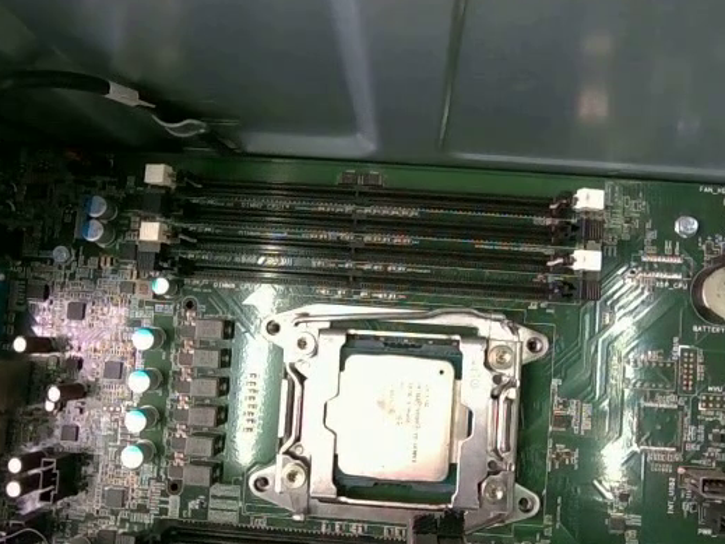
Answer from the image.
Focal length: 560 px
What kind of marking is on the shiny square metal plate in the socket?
Small printed or etched lettering
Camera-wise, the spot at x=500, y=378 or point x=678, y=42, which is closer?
Point x=678, y=42.
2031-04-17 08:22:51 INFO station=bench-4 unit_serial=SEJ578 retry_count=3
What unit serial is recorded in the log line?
The log line gives the unit serial as SEJ578.
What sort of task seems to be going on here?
Working on or inspecting a computer's insides
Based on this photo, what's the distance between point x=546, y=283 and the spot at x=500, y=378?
3.8 centimeters.
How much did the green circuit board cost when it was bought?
I can't tell the price of the board from a photo.
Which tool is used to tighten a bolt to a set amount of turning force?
A torque wrench
